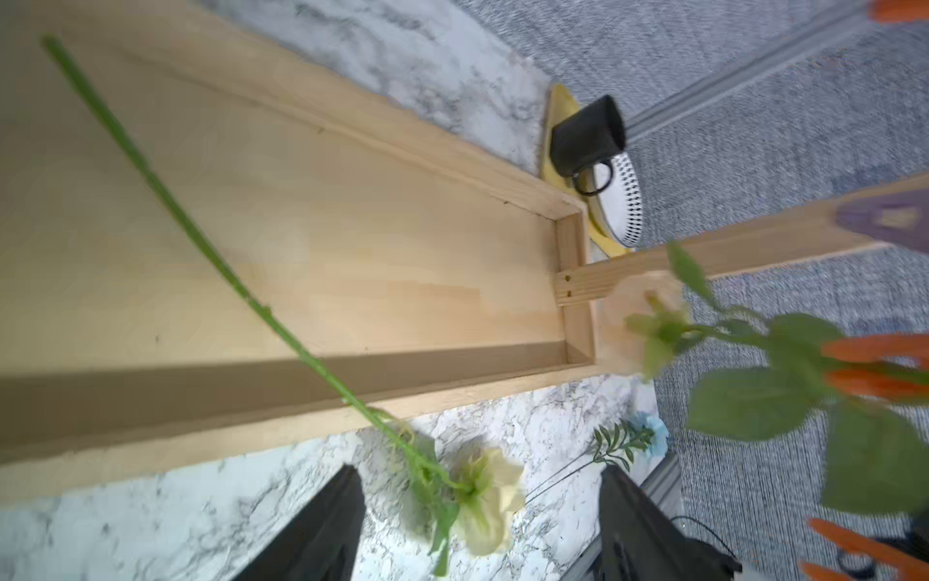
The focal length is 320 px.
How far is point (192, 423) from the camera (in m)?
0.175
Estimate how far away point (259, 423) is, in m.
0.178
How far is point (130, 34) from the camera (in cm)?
18.6
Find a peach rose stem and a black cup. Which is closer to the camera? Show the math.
Peach rose stem: pixel (188, 222), depth ≈ 20.1 cm
Black cup: pixel (588, 138), depth ≈ 46.8 cm
Compare the depths: 20.1 < 46.8
Closer: peach rose stem
